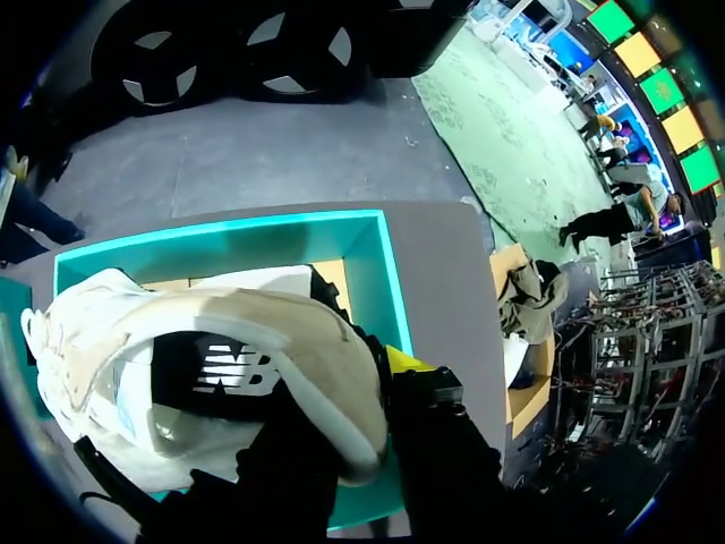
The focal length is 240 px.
Of point (x=180, y=246) and point (x=453, y=193), nearest the camera position is point (x=180, y=246).
The camera is separated from point (x=307, y=107) by 1.26 metres.
The z-distance from the camera to point (x=476, y=108) is 1.86 metres.
From the camera's viewpoint, the farther of point (x=457, y=294) and point (x=383, y=128) is point (x=383, y=128).
The camera is separated from point (x=557, y=314) by 1.59 metres.
Measured point to point, point (x=180, y=246) and point (x=307, y=107) are 1.48 metres apart.
From point (x=476, y=108) to point (x=453, y=193) it is 1.26 metres.
